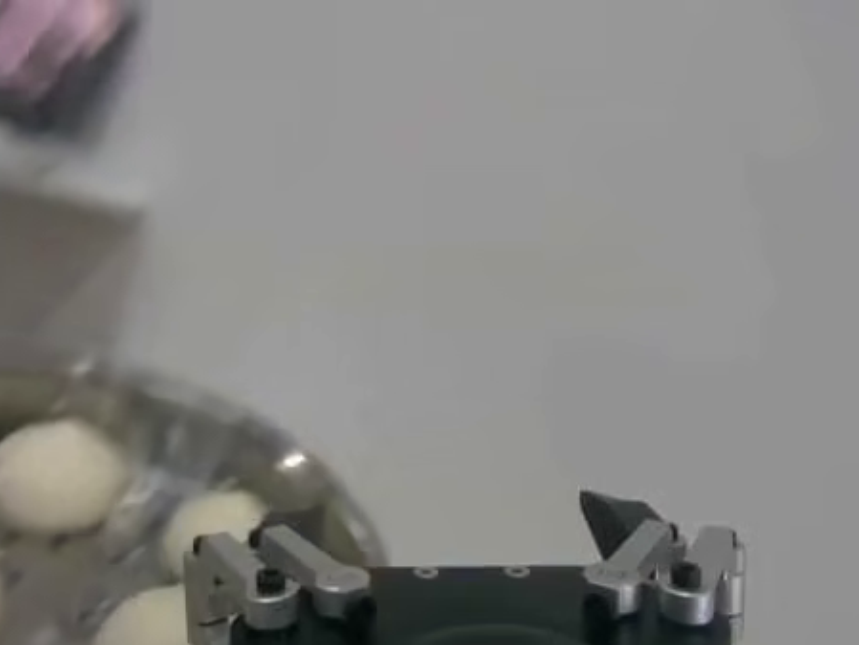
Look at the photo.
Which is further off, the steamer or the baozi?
The steamer
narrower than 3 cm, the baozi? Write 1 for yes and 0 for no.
0
